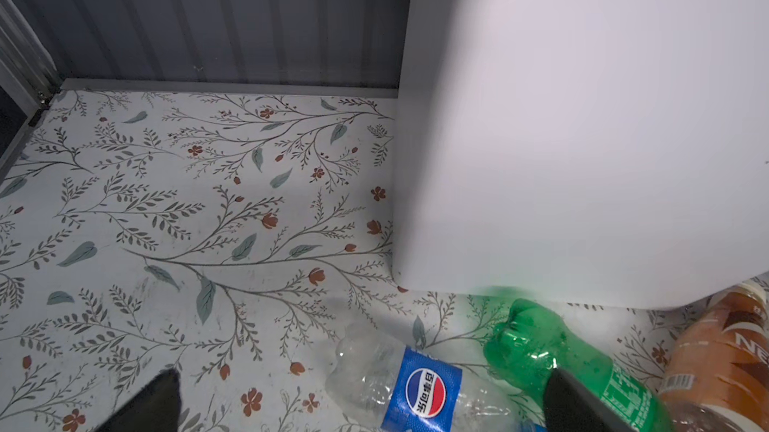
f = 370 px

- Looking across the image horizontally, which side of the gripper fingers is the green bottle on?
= right
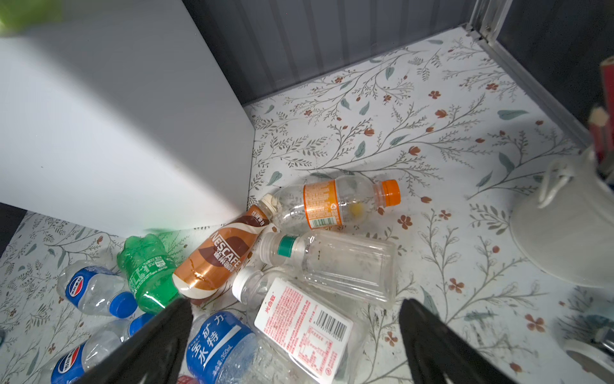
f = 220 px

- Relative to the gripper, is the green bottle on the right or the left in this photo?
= left
